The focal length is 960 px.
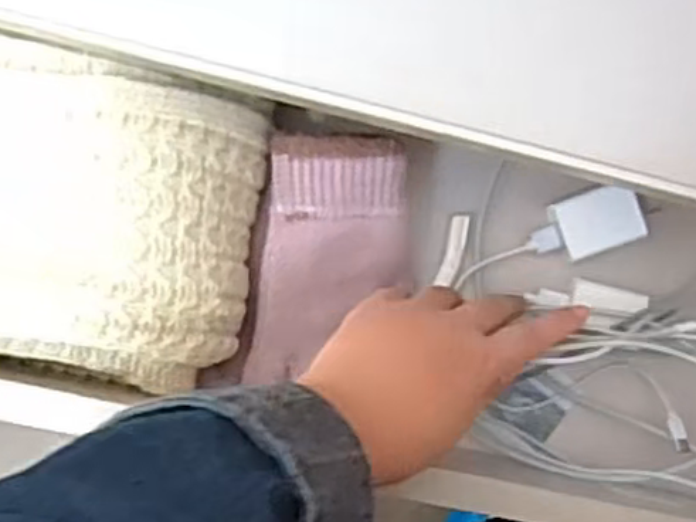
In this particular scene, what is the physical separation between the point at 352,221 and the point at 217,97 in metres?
0.087

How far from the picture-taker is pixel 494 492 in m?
0.413

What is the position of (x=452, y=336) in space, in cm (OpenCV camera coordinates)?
(4.7, 3.4, 42.3)

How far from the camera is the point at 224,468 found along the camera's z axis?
32.2cm

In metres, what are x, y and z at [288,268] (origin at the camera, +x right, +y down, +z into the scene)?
(-0.028, 0.004, 0.490)

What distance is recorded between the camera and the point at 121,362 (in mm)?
472

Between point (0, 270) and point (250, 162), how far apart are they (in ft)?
0.402

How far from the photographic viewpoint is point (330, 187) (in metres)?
0.486

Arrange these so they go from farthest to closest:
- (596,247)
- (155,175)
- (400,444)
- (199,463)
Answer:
1. (596,247)
2. (155,175)
3. (400,444)
4. (199,463)

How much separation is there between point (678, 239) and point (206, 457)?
33.3cm

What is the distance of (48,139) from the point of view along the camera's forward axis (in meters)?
0.454

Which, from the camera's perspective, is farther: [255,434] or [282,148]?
[282,148]

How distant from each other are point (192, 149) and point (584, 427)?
0.275m

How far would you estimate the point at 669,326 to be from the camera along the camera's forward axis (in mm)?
503

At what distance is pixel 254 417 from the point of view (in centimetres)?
33.6

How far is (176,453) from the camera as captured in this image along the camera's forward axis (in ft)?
1.044

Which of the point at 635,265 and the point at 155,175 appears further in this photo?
the point at 635,265

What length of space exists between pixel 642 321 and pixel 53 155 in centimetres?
30.1

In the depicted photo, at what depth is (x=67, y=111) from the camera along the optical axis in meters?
0.456

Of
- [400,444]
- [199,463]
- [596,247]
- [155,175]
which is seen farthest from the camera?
[596,247]

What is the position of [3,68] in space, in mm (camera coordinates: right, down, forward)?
(-148, -83, 460)

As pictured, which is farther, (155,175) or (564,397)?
(564,397)

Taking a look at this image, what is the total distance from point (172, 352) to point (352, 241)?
106 mm
